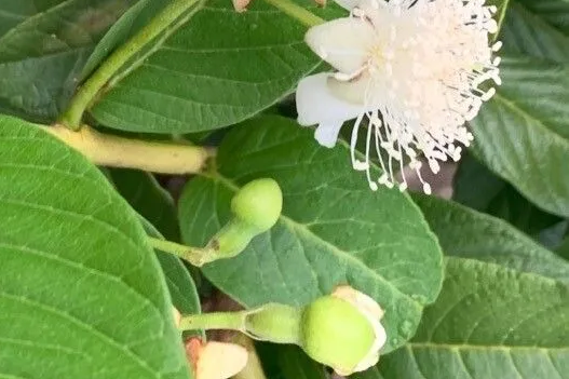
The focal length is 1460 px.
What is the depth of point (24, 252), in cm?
16.0
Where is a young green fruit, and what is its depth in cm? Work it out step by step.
Location: (343, 330)
Edge pixels: (311, 302), (377, 361)
Size in pixels = sqrt((377 - 311)^2 + (361 - 302)^2) = 89 px
True size ≈ 1.0 cm
Distance from the camera = focal length * true size / size in pixels = 1460 * 1.0 / 89 = 16.4 cm
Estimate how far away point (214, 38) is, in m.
0.195
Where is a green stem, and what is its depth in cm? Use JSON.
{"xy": [143, 39], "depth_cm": 18.0}
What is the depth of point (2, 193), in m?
0.164
